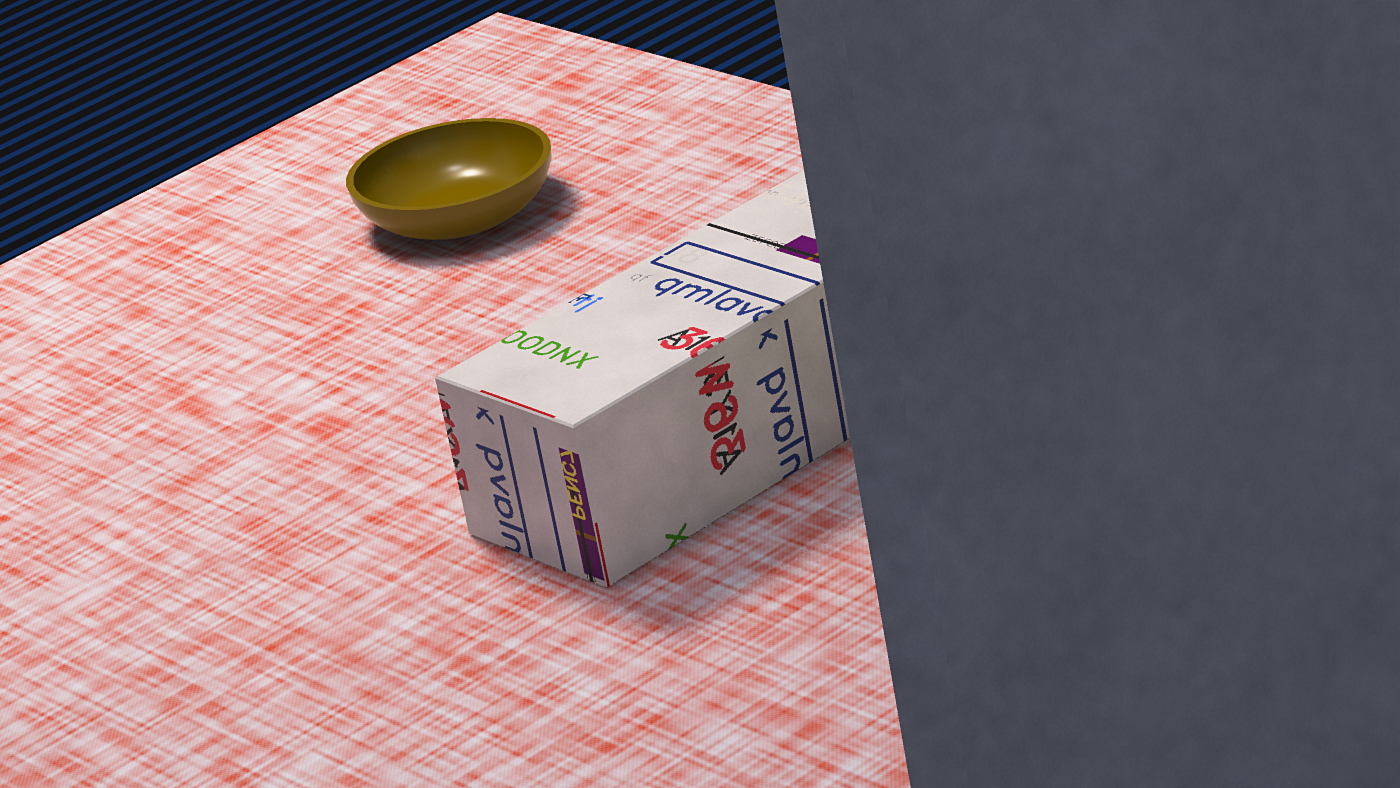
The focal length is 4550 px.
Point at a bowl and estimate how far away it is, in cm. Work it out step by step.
Position in the image: (451, 177)
Edges: (351, 198), (550, 162)
Size in the image = √((550 − 351)² + (198 − 162)²) = 202 px
Physical size ≈ 8.0 cm
Distance from the camera = focal length × physical size ÷ size in the image = 4550 × 8.0 ÷ 202 = 180.2 cm
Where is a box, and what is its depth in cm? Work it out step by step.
Position in the image: (653, 397)
Edges: (598, 285), (727, 513)
Size in the image = √((727 − 598)² + (513 − 285)²) = 262 px
Physical size ≈ 9.5 cm
Distance from the camera = focal length × physical size ÷ size in the image = 4550 × 9.5 ÷ 262 = 165.0 cm
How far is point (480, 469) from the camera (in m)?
1.56
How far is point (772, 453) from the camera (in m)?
1.58
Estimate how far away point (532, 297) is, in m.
1.75
